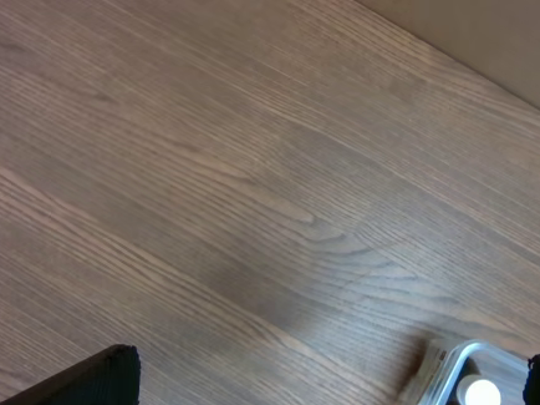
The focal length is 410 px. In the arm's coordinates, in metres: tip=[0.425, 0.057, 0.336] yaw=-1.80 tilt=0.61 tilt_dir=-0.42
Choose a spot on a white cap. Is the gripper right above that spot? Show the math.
White cap: pixel (477, 391)
Spot straight below the gripper: (288, 303)
Error right in the image: about 0.151 m
Error up in the image: about -0.064 m
Image right, in the arm's axes = (cos(yaw), sin(yaw)) = (cos(-1.80), sin(-1.80)) = (-0.227, -0.974)
Image up, in the arm's axes = (-sin(yaw), cos(yaw)) = (0.974, -0.227)
Move = error right * image right + error up * image up = 0.151 * (-0.227, -0.974) + (-0.064) * (0.974, -0.227) = (-0.097, -0.133) m
Goal = tip + move = (0.425, 0.057) + (-0.097, -0.133) = (0.328, -0.076) m
Distance to move = sqrt((-0.097)^2 + (-0.133)^2) = 0.165 m
Lined up (within 0.02 m)? 0.165 >= 0.02, so no
